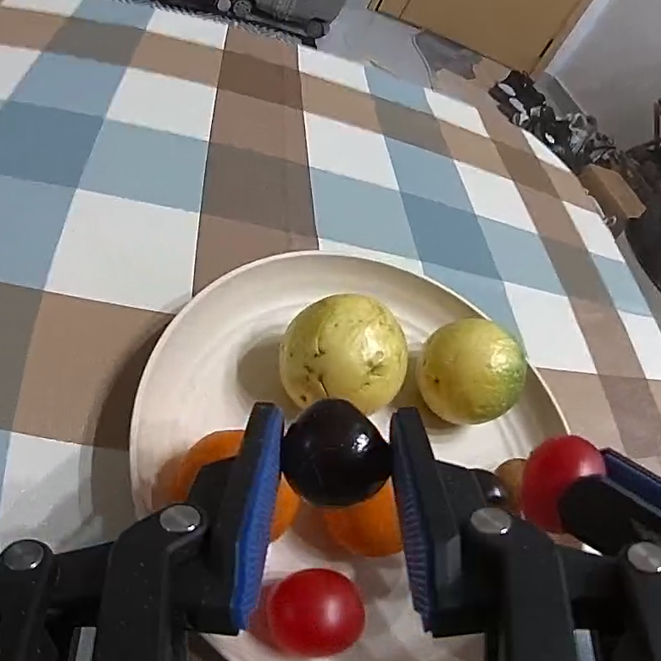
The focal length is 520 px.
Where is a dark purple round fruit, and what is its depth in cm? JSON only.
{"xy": [334, 456], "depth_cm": 11.4}
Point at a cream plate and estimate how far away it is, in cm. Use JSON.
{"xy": [212, 363], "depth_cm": 20.0}
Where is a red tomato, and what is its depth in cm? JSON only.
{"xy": [315, 613], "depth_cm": 13.4}
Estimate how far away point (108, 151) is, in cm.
26.2
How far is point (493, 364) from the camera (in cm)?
21.1
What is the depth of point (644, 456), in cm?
28.9
